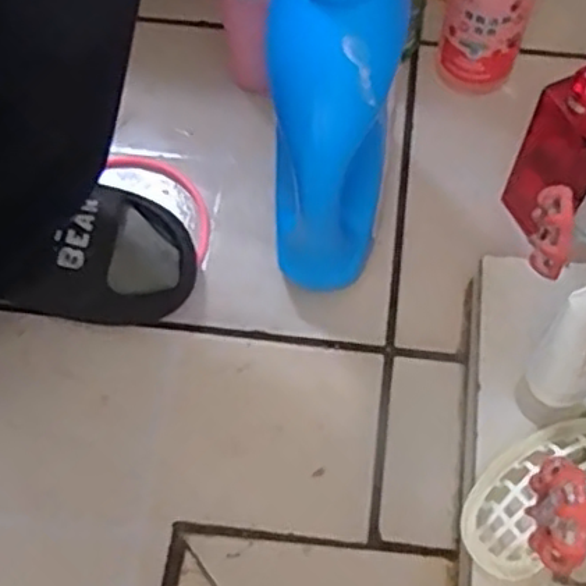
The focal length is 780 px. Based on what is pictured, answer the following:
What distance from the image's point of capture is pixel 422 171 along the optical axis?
25.13 inches

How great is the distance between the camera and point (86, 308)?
57.9cm

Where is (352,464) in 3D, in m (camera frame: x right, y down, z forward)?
(0.041, 0.117, 0.539)

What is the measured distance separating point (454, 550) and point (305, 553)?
0.097 metres

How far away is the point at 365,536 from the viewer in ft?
1.700

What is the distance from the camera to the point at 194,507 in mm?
532

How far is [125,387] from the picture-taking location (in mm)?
572

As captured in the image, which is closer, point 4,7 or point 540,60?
point 4,7

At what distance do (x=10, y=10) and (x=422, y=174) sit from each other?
35.4 cm

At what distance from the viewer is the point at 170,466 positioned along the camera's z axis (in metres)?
0.546

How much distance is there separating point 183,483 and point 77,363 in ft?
0.399

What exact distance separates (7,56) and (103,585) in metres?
0.329

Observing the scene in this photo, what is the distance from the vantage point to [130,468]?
548 mm

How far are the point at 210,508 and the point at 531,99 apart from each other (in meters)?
0.427

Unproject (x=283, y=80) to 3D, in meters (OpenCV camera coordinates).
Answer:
(-0.006, -0.125, 0.460)

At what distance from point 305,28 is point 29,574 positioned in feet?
1.251

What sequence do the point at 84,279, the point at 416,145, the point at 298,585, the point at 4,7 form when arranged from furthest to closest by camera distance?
the point at 416,145 → the point at 84,279 → the point at 298,585 → the point at 4,7

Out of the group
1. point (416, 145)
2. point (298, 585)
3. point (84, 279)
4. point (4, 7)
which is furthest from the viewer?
point (416, 145)

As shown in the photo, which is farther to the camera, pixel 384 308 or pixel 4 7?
pixel 384 308

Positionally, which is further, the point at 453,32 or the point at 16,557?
the point at 453,32

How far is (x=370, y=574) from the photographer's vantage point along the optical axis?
0.509m

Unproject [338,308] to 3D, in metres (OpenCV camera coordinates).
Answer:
(0.035, 0.012, 0.591)

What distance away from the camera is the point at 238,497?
0.533 meters
